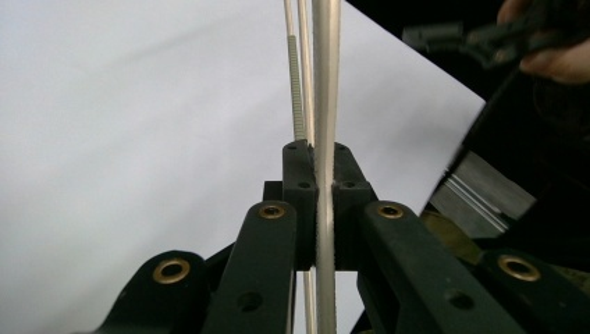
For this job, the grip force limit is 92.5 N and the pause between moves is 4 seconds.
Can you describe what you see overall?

My dark gripper, with brass-coloured rings at its joints, reaches in from the bottom of the view, and long, thin, pale strips run up through the middle. Behind it is a plain, pale surface. At the upper right, a hand is next to a dark mechanical object against a dark background.

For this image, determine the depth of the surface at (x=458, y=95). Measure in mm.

About 480 millimeters.

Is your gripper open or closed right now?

Closed, or nearly so.

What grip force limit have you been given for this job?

The grip force limit for this job is 92.5 N.

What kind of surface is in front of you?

There is a plain, pale white or light grey surface with dark areas beyond its edge.

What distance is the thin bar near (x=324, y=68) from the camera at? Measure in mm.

About 72 millimeters.

